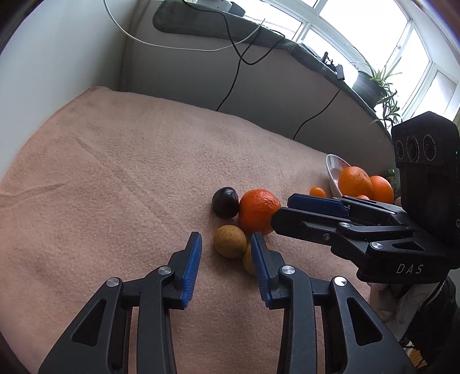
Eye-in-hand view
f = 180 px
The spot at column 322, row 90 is five inches above the table.
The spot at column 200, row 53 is three inches above the table.
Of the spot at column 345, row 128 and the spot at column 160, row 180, the spot at column 160, row 180 is lower.
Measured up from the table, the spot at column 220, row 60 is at three inches.
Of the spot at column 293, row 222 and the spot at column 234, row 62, the spot at column 293, row 222 is lower.
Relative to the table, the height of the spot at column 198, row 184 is zero inches.
